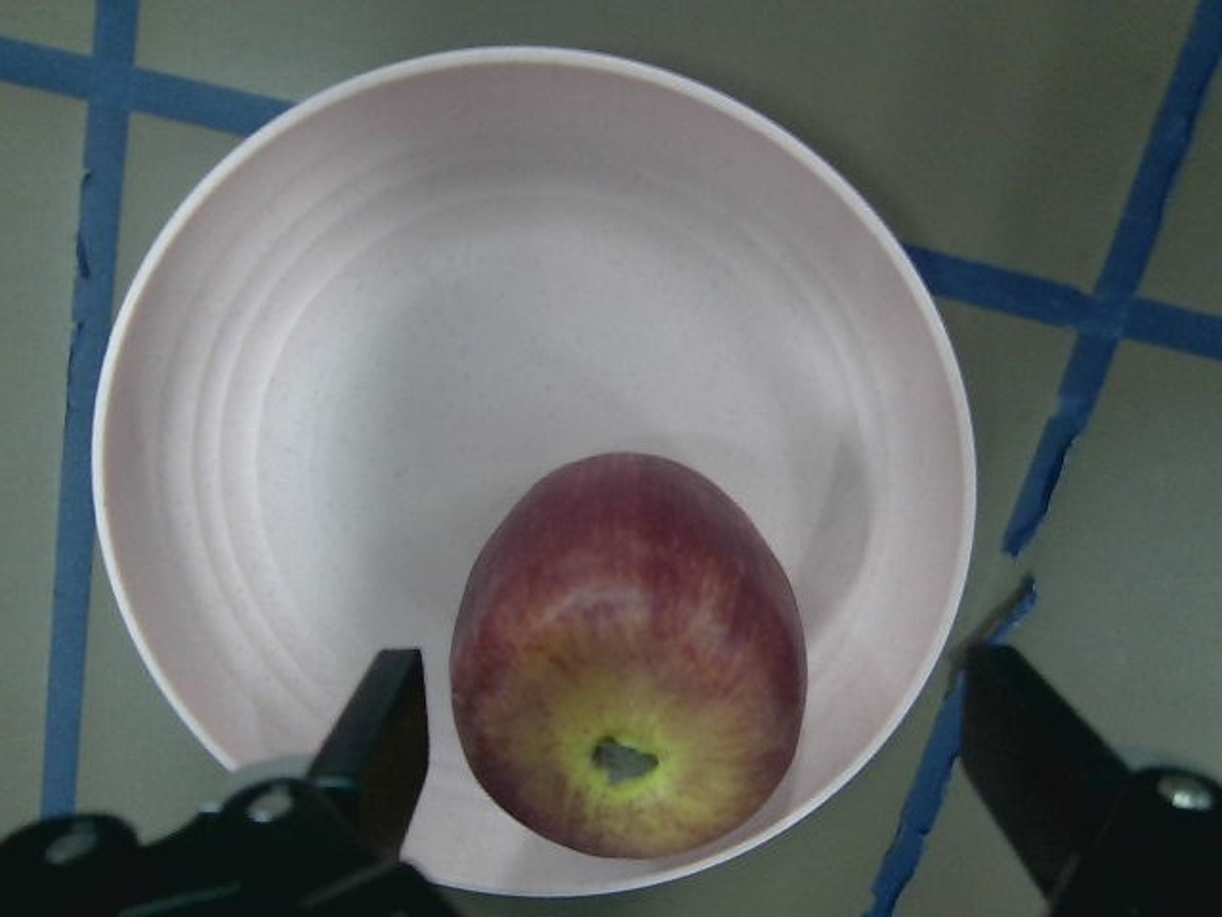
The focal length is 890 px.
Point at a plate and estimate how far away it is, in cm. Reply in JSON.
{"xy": [489, 266], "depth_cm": 20.8}
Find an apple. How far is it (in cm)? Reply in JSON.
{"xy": [631, 648], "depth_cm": 15.8}
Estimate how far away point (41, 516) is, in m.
0.23
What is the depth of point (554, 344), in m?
0.21
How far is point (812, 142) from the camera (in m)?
0.20
